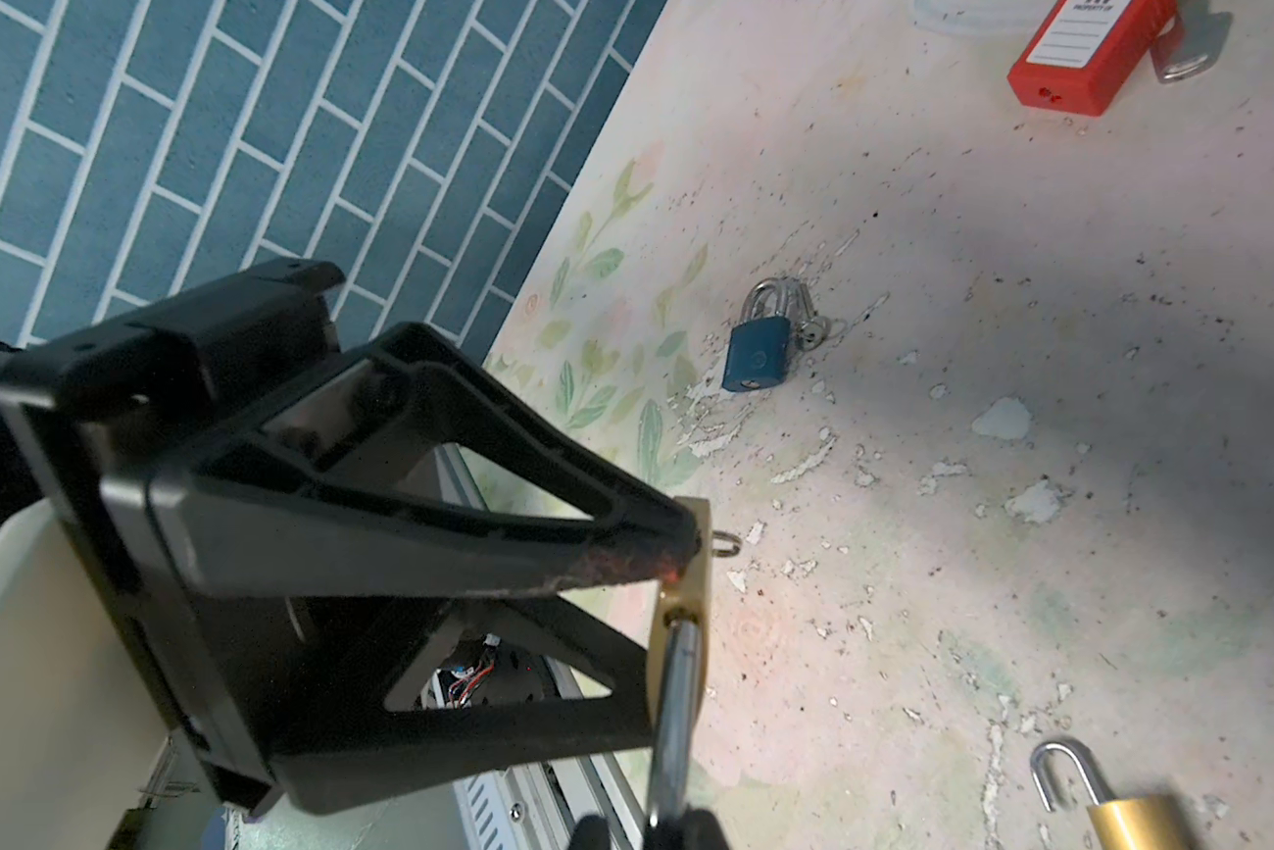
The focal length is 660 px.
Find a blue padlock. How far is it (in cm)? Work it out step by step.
Position in the image: (766, 334)
Endpoints: (722, 382), (807, 294)
Size in pixels = √((807 − 722)² + (382 − 294)²) = 122 px
Real size ≈ 6.6 cm
Distance from the camera = focal length × real size / size in pixels = 660 × 6.6 / 122 = 35.7 cm
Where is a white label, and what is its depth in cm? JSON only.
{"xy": [1093, 8], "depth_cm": 27.0}
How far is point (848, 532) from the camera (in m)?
0.31
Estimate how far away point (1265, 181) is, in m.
0.23
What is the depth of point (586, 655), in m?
0.14
